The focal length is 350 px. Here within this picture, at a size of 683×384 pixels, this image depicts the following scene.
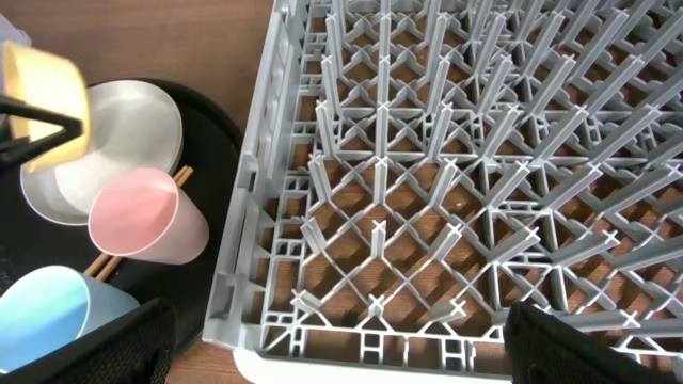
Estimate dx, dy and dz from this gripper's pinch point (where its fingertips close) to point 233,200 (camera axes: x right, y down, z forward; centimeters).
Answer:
(-7.9, -2.8, 16.6)

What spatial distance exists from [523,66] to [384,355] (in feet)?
1.113

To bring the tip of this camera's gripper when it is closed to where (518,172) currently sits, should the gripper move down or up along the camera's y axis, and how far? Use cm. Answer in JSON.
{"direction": "up", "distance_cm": 5.0}

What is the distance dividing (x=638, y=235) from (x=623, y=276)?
1.65 inches

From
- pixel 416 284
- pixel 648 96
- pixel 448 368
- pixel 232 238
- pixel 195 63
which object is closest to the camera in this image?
pixel 232 238

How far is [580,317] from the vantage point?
26.0 centimetres

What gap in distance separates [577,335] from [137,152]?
444mm

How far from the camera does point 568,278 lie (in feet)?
0.994

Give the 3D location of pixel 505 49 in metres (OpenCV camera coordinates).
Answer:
(0.199, -0.169, 0.411)

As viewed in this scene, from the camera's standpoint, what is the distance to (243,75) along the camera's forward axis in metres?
0.445

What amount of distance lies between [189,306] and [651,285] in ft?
1.365

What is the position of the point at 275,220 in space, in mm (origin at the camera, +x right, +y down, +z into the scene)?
(-62, 29, 347)

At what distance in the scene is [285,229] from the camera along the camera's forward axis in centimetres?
34.1

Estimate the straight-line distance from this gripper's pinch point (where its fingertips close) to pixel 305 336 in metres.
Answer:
0.225

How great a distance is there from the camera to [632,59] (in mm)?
296

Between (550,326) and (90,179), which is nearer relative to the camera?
(550,326)

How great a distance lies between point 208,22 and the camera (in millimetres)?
491

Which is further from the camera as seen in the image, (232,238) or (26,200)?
(26,200)

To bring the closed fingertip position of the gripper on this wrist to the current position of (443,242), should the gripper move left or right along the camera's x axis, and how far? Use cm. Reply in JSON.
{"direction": "right", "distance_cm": 8.7}

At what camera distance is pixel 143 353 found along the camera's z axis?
3.17 inches

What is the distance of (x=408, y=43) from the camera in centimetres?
42.8

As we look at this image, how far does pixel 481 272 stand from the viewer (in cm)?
30.5

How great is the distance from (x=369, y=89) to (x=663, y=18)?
36.3 centimetres

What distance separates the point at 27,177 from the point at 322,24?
0.395 metres

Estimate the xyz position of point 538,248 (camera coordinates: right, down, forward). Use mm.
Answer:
(181, 52, 312)

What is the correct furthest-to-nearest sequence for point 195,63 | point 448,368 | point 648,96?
point 195,63
point 648,96
point 448,368

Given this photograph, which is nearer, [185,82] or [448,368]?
[448,368]
